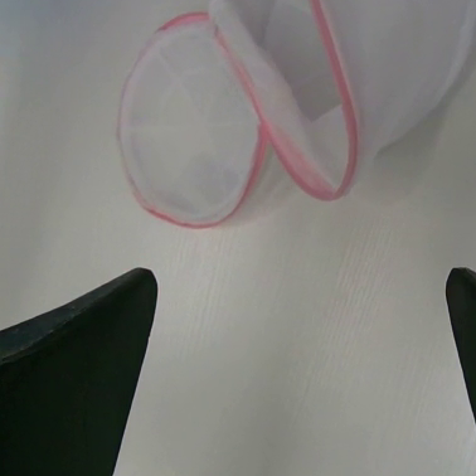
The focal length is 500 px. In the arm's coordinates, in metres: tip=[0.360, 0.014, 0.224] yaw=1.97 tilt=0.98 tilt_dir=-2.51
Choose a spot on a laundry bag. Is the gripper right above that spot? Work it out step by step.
Laundry bag: pixel (289, 95)
Where the gripper would land: (399, 260)
Error right in the picture ≈ -0.059 m
Error up in the picture ≈ 0.103 m
Picture right, in the arm's axes = (cos(yaw), sin(yaw)) = (cos(1.97), sin(1.97)) = (-0.389, 0.921)
Picture up, in the arm's axes = (-sin(yaw), cos(yaw)) = (-0.921, -0.389)
Move = error right × picture right + error up × picture up = -0.059 × (-0.389, 0.921) + 0.103 × (-0.921, -0.389) = (-0.072, -0.094) m
Goal = tip + move = (0.360, 0.014) + (-0.072, -0.094) = (0.288, -0.080) m
Length of the move = √((-0.072)² + (-0.094)²) = 0.118 m
Lined up (within 0.02 m)? 0.118 ≥ 0.02, so no
